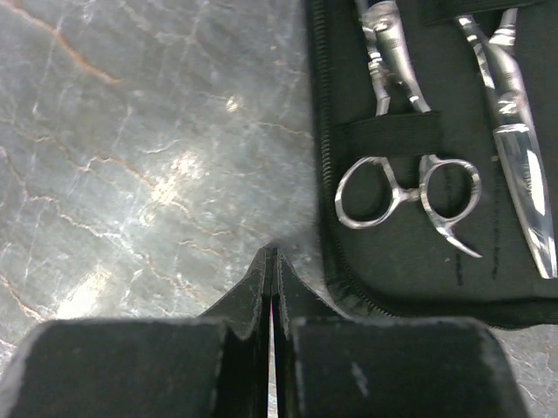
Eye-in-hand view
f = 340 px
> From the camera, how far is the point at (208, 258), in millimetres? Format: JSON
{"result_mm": 157}
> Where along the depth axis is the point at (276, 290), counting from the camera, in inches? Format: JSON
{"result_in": 3.9}
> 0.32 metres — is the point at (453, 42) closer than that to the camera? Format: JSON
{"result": true}
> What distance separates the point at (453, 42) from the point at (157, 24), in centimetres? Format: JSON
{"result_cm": 11.7}
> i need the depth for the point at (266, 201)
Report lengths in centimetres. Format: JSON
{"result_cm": 14.9}
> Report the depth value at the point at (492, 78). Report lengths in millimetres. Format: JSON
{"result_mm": 129}
